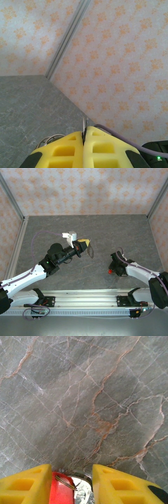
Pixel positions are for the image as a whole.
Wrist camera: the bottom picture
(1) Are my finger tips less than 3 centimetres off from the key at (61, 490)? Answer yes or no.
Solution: yes
